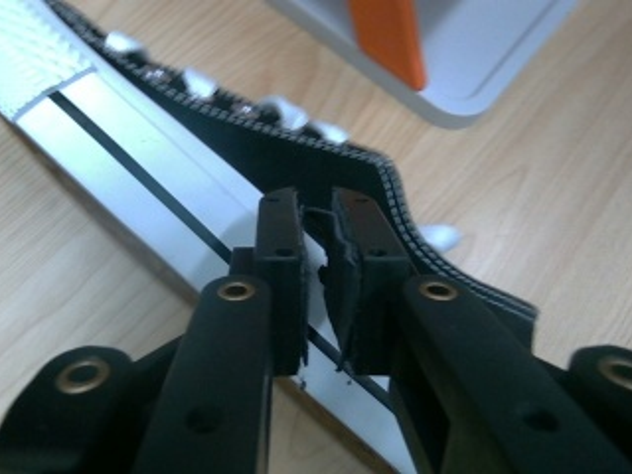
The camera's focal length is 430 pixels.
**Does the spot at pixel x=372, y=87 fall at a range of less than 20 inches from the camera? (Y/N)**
Y

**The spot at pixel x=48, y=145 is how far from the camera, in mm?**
I'd estimate 127 millimeters.

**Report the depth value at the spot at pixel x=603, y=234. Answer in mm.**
Approximately 218 millimeters.

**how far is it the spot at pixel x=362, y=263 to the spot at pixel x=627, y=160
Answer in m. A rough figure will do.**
Roughly 0.22 meters.

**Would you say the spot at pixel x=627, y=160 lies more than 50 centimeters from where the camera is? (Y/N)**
N

